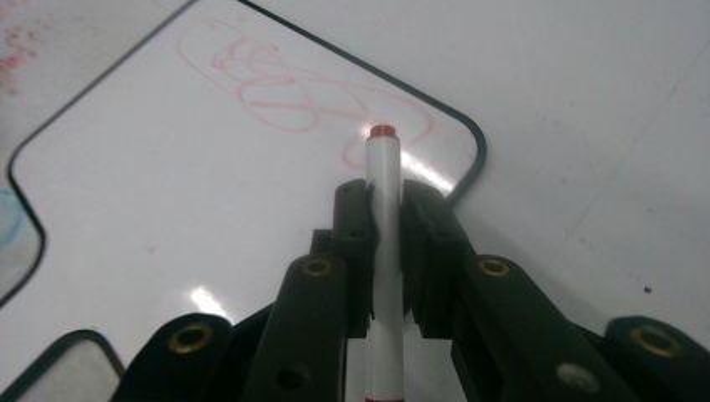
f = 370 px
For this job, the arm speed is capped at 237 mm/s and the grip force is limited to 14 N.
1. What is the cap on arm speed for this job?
237 mm/s
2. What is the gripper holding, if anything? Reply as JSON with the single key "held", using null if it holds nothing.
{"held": "marker"}
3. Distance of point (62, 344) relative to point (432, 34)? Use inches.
8.2in
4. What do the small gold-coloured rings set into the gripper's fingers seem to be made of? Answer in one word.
Metal
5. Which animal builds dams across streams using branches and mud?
Beavers build dams across streams using branches and mud.
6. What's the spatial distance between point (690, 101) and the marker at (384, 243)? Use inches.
5.1in
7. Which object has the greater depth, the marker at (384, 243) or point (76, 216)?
Point (76, 216)
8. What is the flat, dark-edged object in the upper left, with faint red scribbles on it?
a small whiteboard
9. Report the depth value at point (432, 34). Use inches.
6.8in
